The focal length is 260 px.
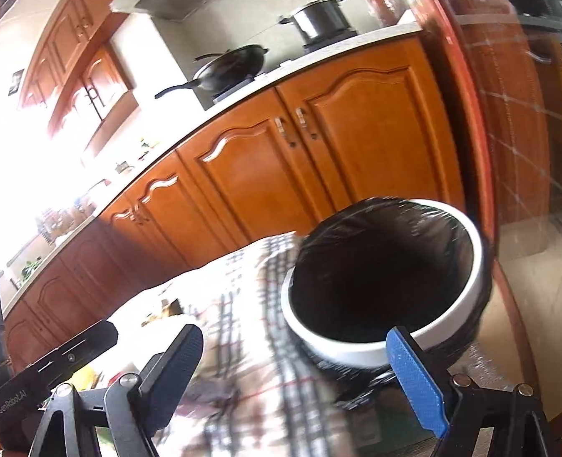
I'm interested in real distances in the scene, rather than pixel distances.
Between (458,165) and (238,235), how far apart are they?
0.83 metres

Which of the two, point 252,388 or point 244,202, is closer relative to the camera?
point 252,388

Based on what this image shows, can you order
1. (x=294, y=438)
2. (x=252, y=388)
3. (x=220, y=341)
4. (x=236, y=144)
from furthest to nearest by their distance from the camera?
(x=236, y=144) → (x=220, y=341) → (x=252, y=388) → (x=294, y=438)

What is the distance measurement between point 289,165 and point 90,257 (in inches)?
47.47

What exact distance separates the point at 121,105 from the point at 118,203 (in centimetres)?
58.6

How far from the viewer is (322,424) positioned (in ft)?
0.46

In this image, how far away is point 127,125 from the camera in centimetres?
142.2

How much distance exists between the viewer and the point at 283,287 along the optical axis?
0.25m

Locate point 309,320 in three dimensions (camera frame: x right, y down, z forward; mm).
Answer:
(26, 86, 226)

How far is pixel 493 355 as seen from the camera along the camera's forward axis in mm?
408

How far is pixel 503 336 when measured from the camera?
42.3 cm

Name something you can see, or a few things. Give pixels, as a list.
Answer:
- tiled floor (558,288)

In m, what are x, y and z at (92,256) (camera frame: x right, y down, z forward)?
(-1.069, 0.126, 1.156)

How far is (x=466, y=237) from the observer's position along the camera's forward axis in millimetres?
185

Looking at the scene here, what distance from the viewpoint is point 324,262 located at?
285 mm

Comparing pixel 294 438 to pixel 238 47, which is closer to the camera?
pixel 294 438

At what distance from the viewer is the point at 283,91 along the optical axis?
0.65 m

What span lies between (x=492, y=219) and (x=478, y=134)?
23.6cm
